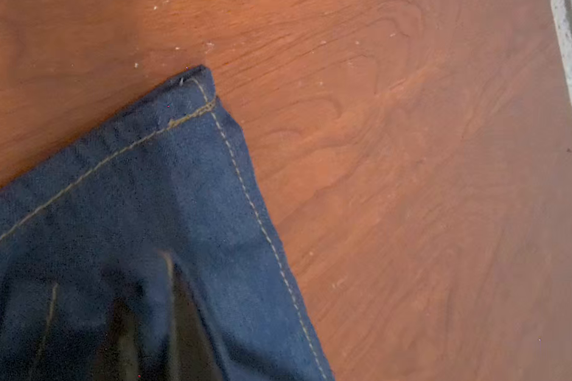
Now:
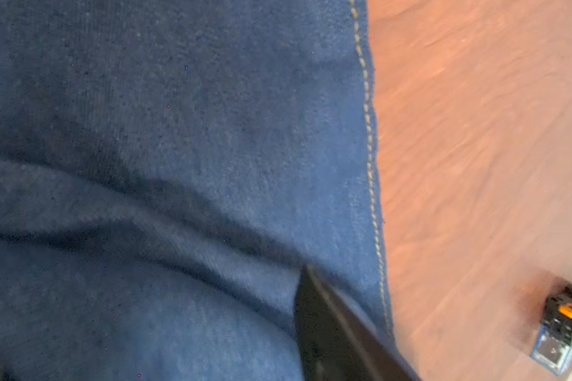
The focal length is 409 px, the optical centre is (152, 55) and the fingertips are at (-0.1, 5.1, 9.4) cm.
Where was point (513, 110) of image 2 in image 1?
[452, 247]
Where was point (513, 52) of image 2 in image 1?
[433, 200]
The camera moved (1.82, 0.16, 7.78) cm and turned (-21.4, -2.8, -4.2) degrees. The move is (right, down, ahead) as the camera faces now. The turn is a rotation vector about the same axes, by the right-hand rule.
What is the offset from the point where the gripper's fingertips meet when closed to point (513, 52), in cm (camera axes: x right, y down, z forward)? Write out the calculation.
In image 1: (433, 200)
Lens distortion: small
With the camera's turn undone = (433, 200) rotated by (21.4, 2.8, 4.2) degrees = (438, 64)
Disparity in x = 438 - 513 = -75 px
Pixels from centre = 438 - 152 = 286 px
Depth = (focal length · move right - pixels from centre · move ahead) / disparity = (409 · 1.82 - 286 · 7.78) / (-75) = (744.38 - 2225.08) / (-75) = -1480.7 / (-75) = 19.7 cm
Right of the camera = (x - centre x) · depth / focal length = (513 - 152) · 19.7 / 409 = 17.4 cm
Down from the camera = (y - centre y) · depth / focal length = (52 - 55) · 19.7 / 409 = -0.1 cm
From the fingertips = (right, down, depth) - fingertips = (17.4, -0.1, 19.7) - (-0.1, 5.1, 9.4) = (17.5, -5.2, 10.3) cm
Would the fingertips close on that exact spot? no
